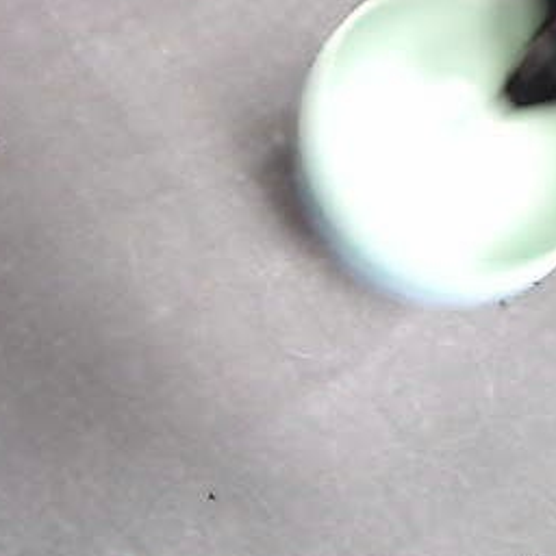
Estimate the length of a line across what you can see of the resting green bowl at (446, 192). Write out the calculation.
True size ≈ 15.1 cm
Edges: (349, 17), (551, 267)
Apparent size = √((551 - 349)² + (267 - 17)²) = 321 px
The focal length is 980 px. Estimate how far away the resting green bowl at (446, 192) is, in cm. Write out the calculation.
Depth = focal length × true size / apparent size = 980 × 15.1 / 321 = 46.1 cm
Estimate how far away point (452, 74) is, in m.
0.489
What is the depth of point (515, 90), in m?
0.477
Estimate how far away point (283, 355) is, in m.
0.515
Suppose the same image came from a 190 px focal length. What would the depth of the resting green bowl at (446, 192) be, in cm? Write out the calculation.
Depth = focal length × true size / apparent size = 190 × 15.1 / 321 = 8.9 cm
